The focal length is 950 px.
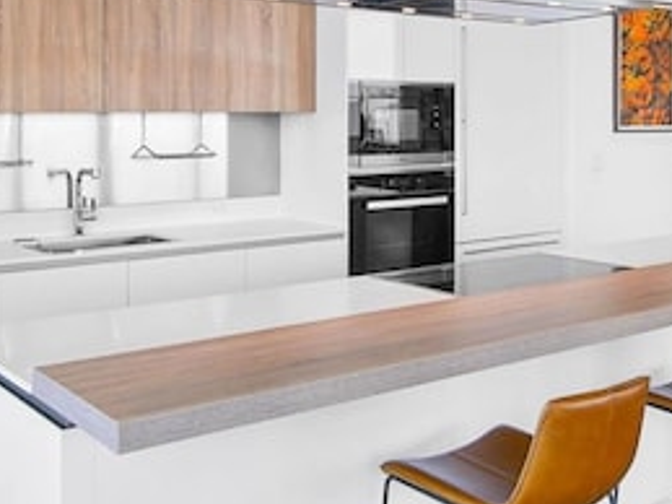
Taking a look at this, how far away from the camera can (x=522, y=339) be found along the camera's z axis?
232cm

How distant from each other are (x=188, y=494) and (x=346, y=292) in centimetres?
95

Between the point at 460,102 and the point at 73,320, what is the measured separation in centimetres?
320

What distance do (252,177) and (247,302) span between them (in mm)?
2483

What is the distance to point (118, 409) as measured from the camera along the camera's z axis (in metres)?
1.74

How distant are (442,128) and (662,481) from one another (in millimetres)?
2463

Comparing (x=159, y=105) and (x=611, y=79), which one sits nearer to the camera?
(x=159, y=105)

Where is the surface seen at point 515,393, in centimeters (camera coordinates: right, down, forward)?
(51, 40, 282)

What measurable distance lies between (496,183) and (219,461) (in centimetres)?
362

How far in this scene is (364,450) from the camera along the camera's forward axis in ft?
8.12

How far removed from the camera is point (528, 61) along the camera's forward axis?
5.60 metres

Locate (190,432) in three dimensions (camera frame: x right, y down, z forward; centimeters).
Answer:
(-27, 32, 178)

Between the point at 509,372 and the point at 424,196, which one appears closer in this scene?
the point at 509,372

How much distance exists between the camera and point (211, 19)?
14.9 feet

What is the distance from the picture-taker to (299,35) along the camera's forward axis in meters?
4.92

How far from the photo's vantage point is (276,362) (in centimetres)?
207

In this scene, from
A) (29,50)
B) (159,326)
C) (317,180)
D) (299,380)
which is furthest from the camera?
(317,180)

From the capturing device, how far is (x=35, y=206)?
443cm

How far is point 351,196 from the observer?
5013 millimetres

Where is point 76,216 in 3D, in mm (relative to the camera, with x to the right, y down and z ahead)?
(-1234, -173, 4490)

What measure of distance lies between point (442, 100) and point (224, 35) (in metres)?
1.31

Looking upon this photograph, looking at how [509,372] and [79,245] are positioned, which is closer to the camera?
[509,372]

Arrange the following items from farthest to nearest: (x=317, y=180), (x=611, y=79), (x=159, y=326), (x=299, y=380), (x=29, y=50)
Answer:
(x=611, y=79)
(x=317, y=180)
(x=29, y=50)
(x=159, y=326)
(x=299, y=380)
